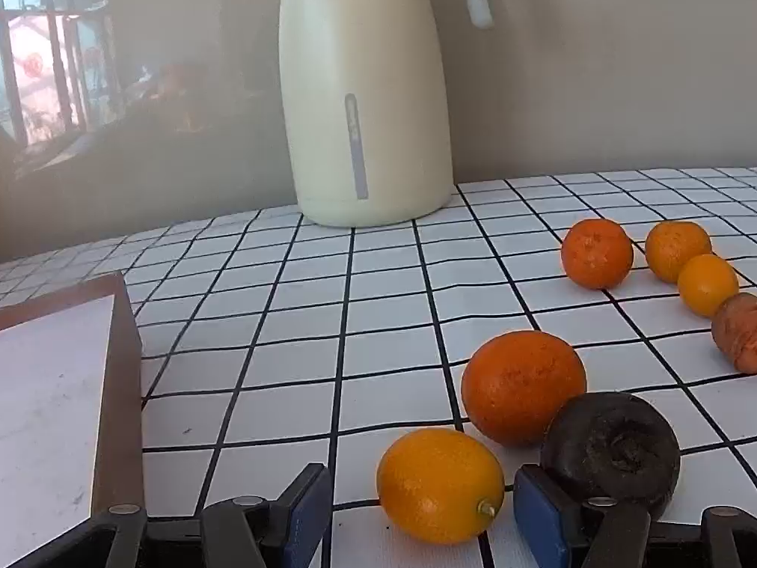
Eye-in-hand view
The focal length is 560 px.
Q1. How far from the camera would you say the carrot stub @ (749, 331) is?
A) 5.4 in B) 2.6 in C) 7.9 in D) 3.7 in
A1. C

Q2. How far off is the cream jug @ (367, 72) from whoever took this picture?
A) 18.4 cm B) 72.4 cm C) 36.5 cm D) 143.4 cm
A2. C

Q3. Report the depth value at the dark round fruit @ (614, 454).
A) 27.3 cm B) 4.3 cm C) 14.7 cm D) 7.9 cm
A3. C

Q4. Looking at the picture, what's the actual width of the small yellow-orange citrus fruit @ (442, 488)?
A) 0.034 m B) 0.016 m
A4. A

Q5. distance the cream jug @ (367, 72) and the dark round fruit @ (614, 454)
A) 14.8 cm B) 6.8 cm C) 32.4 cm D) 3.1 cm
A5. C

